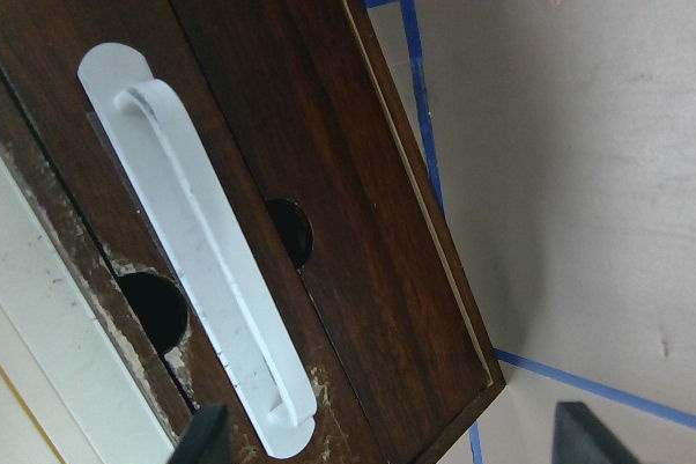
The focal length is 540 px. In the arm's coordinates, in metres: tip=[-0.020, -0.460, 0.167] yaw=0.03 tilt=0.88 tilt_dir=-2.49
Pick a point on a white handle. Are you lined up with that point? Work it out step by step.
White handle: pixel (208, 289)
Going straight down, the gripper lands at: (638, 190)
Offset right in the image ≈ -0.109 m
Offset up in the image ≈ -0.020 m
Image right, in the arm's axes = (cos(yaw), sin(yaw)) = (cos(0.03), sin(0.03)) = (1.000, 0.030)
Image up, in the arm's axes = (-sin(yaw), cos(yaw)) = (-0.030, 1.000)
Move = offset right * image right + offset up * image up = -0.109 * (1.000, 0.030) + (-0.020) * (-0.030, 1.000) = (-0.108, -0.023) m
Target = tip + move = (-0.020, -0.460) + (-0.108, -0.023) = (-0.128, -0.483) m
Length of the move = sqrt((-0.108)^2 + (-0.023)^2) = 0.110 m
Lined up (within 0.02 m)? 0.110 >= 0.02, so no
